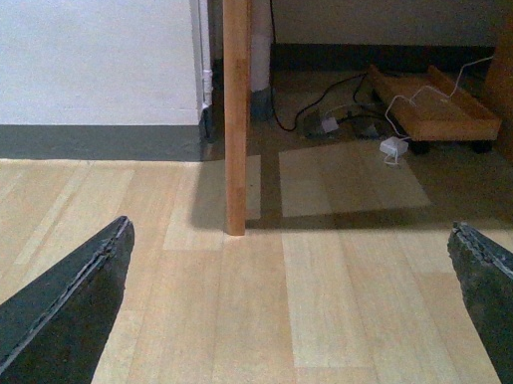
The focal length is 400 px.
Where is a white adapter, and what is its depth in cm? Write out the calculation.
Location: (393, 147)
Endpoints: (383, 141), (405, 152)
Span in the image = √((405 − 383)² + (152 − 141)²) = 25 px
Physical span ≈ 6.8 cm
Depth = focal length × physical span ÷ span in the image = 400 × 6.8 ÷ 25 = 108.8 cm
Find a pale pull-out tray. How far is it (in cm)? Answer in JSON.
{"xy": [438, 117], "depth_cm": 117.5}
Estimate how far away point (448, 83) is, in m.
1.333
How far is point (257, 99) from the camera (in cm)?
124.4
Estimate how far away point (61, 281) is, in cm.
7.4
